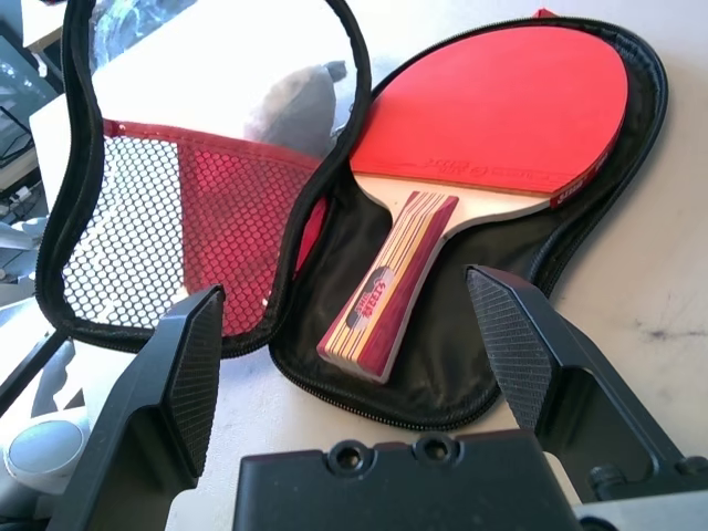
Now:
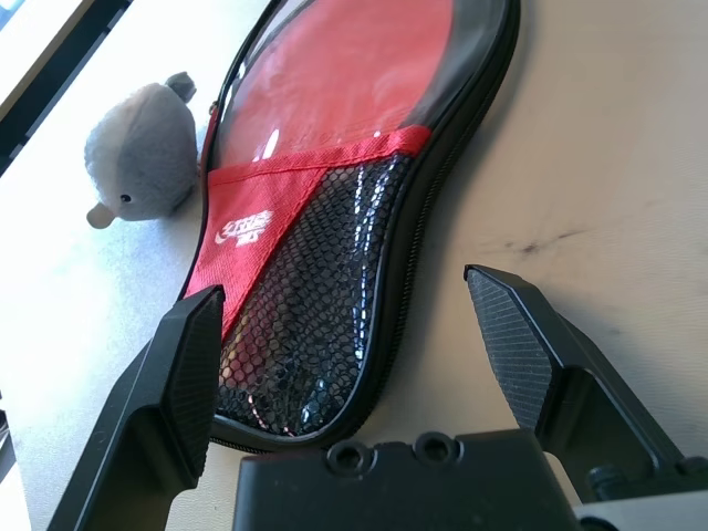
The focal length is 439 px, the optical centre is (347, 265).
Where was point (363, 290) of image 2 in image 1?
hidden
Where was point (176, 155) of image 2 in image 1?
[317, 135]
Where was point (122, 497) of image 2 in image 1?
on the gripper
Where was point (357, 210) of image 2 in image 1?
moved
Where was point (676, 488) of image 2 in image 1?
on the gripper
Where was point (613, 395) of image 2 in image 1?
on the gripper
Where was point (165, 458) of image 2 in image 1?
on the gripper
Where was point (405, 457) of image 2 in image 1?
on the gripper
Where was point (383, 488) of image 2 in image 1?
on the gripper
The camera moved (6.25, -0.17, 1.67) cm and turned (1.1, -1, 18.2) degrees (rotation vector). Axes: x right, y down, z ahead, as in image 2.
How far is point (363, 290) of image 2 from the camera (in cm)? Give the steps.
In image 1: hidden, so can't triangulate
Estimated depth ≈ 15.2 cm
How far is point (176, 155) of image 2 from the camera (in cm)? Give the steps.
In image 1: (317, 135)
Lens distortion: small
Without the rotation = (317, 135) rotated by (-1.1, 1, -18.2) degrees = (287, 159)
Parallax in x = 287 - 176 = 111 px
Pixels from centre = 287 - 347 = -60 px
Depth = (focal length * move right - pixels from centre * move ahead) / parallax = (439 * 6.25 - (-60) * 1.67) / 111 = (2743.75 - (-100.2)) / 111 = 2843.95 / 111 = 25.6 cm
